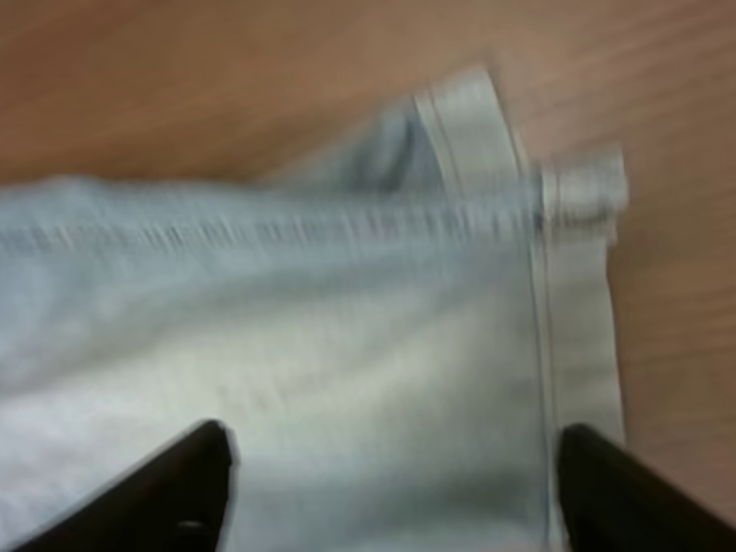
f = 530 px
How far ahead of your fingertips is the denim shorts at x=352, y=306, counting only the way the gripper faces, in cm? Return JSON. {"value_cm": 16}
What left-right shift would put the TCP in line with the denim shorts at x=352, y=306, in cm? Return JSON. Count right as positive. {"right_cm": -2}
